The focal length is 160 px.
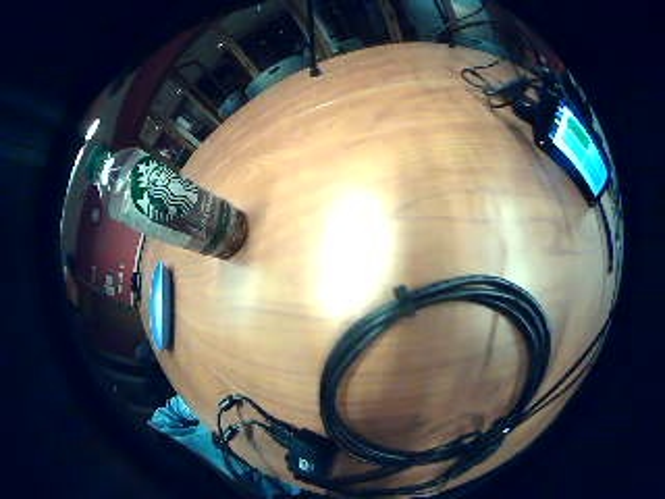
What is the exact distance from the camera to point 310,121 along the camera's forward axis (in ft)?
0.637

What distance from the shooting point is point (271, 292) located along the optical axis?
0.413 feet

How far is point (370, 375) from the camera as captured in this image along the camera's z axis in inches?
3.05

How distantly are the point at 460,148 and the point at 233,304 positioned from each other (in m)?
0.265

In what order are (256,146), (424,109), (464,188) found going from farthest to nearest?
(256,146), (424,109), (464,188)

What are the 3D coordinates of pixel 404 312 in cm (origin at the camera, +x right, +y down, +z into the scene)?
(3.7, 4.0, 7.8)

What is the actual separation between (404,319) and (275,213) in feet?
0.482

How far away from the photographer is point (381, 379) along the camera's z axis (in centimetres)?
7.4

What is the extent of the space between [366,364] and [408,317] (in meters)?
0.041

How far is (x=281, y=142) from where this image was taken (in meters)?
0.203

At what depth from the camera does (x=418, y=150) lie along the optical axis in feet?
0.373

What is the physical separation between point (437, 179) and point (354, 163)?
0.074 metres

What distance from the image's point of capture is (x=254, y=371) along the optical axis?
105mm

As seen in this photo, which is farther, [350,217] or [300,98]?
[300,98]

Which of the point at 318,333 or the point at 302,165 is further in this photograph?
the point at 302,165

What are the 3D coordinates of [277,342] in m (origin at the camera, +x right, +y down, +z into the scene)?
(-0.049, 0.082, 0.108)

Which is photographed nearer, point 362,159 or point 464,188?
point 464,188

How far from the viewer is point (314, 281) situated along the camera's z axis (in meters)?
0.113

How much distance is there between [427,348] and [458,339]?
0.064 feet

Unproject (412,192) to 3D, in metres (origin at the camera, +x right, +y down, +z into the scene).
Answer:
(0.055, -0.035, 0.105)

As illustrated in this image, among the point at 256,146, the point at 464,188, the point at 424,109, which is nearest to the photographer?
the point at 464,188

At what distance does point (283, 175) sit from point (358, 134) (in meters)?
0.097

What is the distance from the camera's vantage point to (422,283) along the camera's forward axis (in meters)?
0.085
